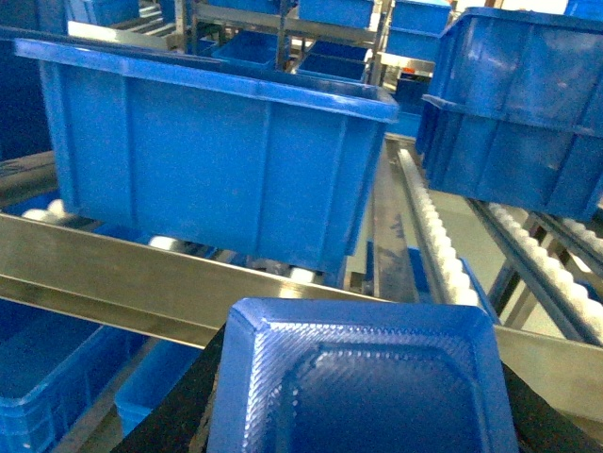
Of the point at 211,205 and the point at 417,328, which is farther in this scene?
the point at 211,205

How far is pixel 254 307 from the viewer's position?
6.5 cm

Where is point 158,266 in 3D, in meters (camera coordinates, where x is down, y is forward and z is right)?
(0.027, 0.337, -0.134)

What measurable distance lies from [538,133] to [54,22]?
1403mm

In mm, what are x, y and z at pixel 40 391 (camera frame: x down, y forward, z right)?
(258, 628, -448)

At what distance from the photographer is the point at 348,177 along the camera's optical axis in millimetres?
342

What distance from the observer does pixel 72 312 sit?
36.9 cm

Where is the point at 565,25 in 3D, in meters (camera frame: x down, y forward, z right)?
(-0.348, 0.629, 0.422)

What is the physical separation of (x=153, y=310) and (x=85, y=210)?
142 millimetres

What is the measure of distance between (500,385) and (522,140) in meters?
0.765

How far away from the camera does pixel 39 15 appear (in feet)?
3.725

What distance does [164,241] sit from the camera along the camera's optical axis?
0.394 meters

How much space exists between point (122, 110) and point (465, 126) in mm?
604

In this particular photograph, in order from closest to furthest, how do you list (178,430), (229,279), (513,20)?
(178,430) → (229,279) → (513,20)

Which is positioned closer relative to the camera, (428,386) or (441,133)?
(428,386)

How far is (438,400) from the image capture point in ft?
0.203

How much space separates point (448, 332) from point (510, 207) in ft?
2.821

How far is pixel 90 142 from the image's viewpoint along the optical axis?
367mm

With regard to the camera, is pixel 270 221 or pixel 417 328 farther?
pixel 270 221

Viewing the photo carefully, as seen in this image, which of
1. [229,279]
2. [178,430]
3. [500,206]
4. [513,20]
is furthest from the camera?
[500,206]

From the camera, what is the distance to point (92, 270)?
0.353 m

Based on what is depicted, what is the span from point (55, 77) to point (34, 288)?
202 millimetres

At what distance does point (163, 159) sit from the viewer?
1.182ft
